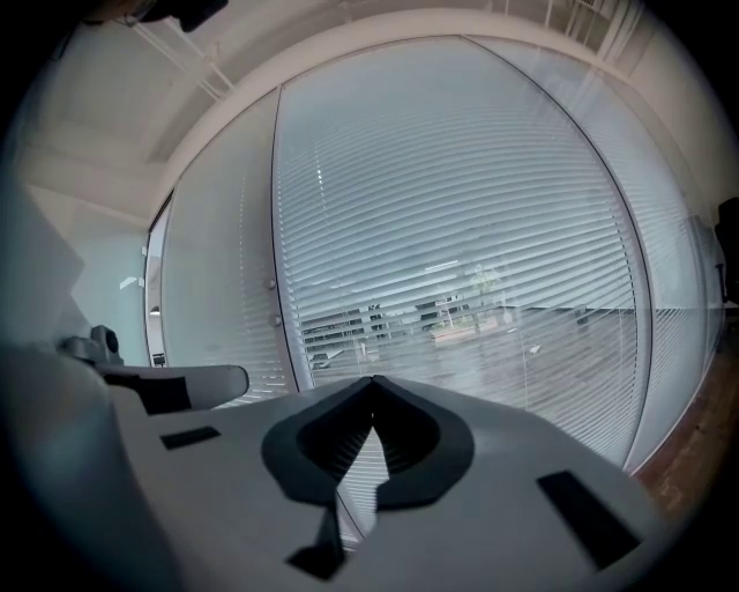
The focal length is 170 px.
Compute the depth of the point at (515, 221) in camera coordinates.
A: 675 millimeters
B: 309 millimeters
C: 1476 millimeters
B
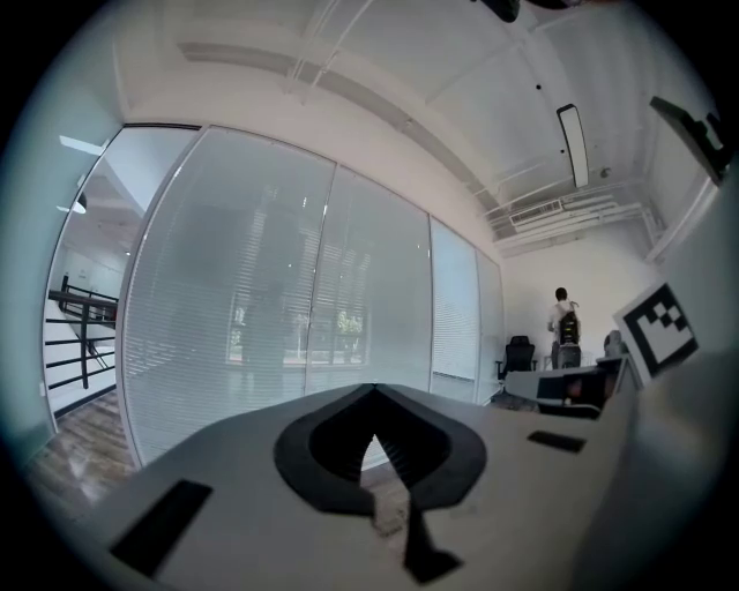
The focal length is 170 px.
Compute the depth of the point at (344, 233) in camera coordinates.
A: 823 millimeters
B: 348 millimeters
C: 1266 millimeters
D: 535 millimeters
C
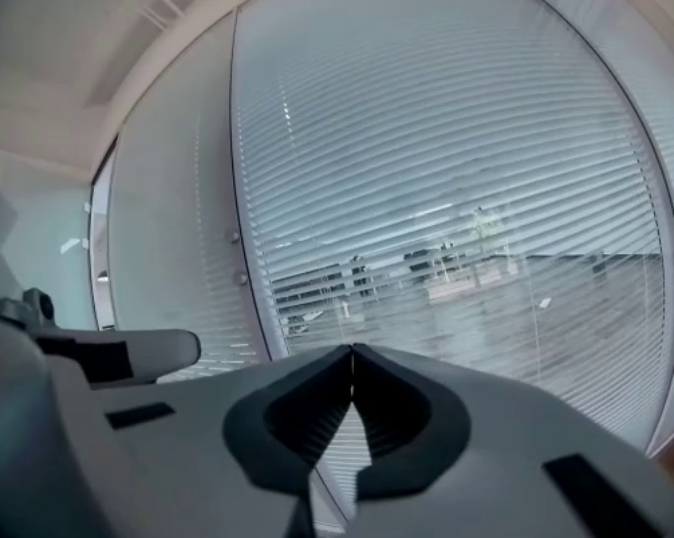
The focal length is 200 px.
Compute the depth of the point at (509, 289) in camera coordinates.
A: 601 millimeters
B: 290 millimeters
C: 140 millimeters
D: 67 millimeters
B
